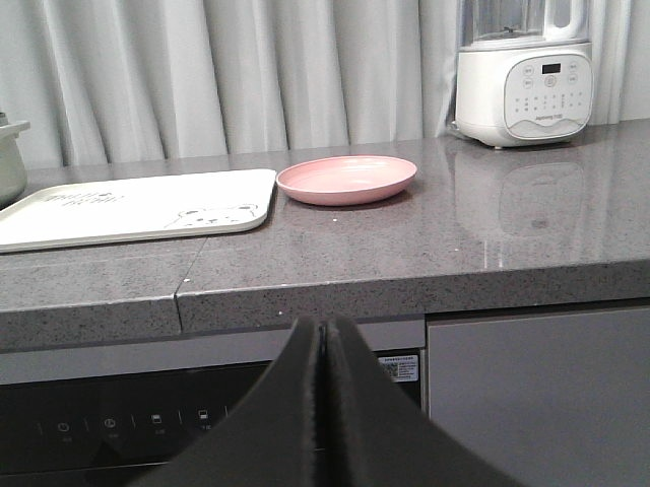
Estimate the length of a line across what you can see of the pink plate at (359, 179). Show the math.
Physical size ≈ 18.9 cm
Opposite edges: (279, 185), (414, 176)
Size in pixels = sqrt((414 - 279)^2 + (185 - 176)^2) = 135 px
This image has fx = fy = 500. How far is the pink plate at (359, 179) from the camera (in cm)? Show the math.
Distance from the camera = focal length * physical size / size in pixels = 500 * 18.9 / 135 = 70.0 cm
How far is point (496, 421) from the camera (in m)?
0.526
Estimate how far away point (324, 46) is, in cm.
98.8
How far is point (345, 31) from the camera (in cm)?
99.8
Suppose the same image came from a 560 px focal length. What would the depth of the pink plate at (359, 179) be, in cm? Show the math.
Distance from the camera = focal length * physical size / size in pixels = 560 * 18.9 / 135 = 78.4 cm
